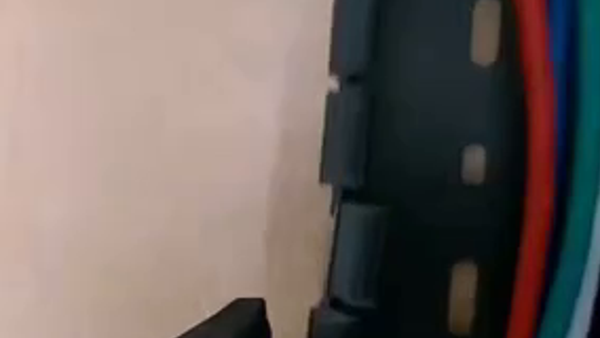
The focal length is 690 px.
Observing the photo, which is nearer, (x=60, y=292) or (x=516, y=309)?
(x=516, y=309)

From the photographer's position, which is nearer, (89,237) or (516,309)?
(516,309)

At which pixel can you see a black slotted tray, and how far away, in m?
(423, 142), 0.124 m

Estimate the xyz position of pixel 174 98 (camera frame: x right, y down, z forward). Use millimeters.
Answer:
(-23, -13, 136)

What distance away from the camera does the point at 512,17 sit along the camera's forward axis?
0.407 ft

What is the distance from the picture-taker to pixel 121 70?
0.138m

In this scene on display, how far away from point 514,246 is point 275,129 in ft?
0.165

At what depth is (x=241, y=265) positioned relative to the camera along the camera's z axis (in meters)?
0.133

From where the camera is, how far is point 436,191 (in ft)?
0.404

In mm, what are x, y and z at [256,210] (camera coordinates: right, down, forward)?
(-8, 8, 134)

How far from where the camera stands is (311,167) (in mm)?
133

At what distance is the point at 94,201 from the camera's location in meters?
0.137

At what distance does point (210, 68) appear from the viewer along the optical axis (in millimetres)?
136

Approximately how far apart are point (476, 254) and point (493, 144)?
0.067 feet

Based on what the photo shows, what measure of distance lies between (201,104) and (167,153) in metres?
0.011

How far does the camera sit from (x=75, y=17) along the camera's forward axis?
0.139 m

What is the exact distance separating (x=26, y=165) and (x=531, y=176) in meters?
0.094

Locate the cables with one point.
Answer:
[546,142]
